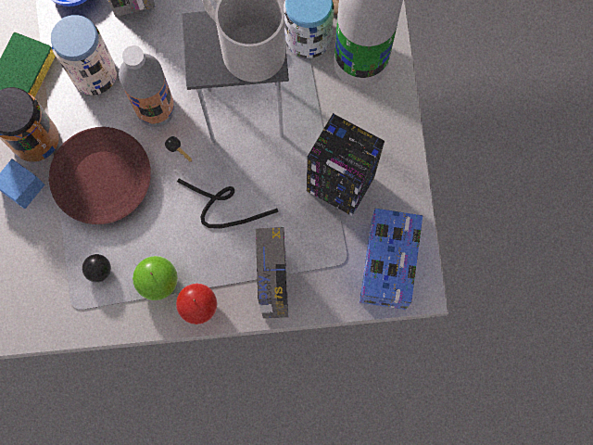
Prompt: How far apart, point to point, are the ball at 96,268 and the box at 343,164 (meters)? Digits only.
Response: 0.40

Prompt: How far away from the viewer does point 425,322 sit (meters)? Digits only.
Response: 2.29

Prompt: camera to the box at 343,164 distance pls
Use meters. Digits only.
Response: 1.24

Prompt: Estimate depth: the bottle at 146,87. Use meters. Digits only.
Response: 1.30

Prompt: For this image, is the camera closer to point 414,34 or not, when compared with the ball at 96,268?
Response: no

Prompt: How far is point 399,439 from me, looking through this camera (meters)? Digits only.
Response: 2.23

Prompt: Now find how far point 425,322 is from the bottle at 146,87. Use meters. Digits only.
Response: 1.22

